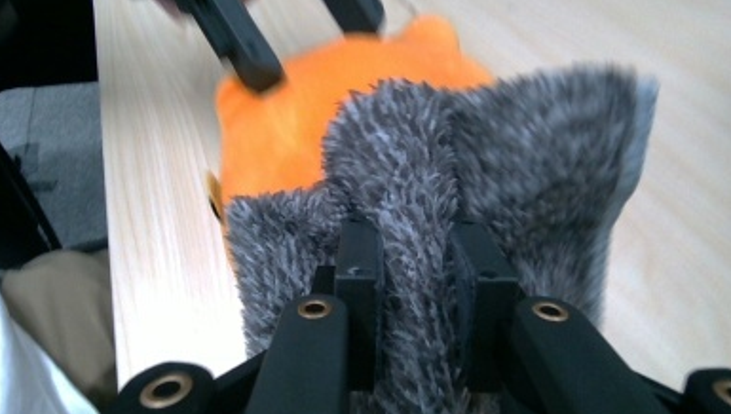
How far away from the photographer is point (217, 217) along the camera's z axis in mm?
231

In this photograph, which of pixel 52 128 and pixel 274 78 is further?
pixel 52 128

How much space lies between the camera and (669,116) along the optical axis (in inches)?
10.65

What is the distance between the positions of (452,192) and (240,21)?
3.94 inches

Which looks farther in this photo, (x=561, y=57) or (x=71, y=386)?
(x=561, y=57)

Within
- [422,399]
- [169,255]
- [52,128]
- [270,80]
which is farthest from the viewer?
[52,128]

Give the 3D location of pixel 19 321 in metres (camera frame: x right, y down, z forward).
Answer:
(-0.233, 0.078, 0.275)

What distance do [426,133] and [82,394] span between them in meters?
0.295

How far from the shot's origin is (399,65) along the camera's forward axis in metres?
0.133

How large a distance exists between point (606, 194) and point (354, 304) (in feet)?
0.197

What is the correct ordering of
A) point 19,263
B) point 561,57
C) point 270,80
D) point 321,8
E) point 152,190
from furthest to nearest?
1. point 19,263
2. point 321,8
3. point 561,57
4. point 152,190
5. point 270,80

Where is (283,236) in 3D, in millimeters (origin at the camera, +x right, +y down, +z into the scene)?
(-18, 7, 91)

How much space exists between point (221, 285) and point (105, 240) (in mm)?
275

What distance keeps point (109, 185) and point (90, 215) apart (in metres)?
1.036

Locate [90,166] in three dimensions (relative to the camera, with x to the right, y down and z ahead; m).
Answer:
(-0.820, -0.122, 1.222)

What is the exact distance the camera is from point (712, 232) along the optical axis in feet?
0.701

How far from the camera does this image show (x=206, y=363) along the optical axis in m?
0.180

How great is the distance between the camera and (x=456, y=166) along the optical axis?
91mm

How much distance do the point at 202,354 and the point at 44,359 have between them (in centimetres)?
15.6

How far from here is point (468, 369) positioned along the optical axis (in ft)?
0.247

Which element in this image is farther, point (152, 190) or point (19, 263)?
point (19, 263)

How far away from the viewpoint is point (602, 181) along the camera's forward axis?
0.087 m

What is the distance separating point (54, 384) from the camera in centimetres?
25.3
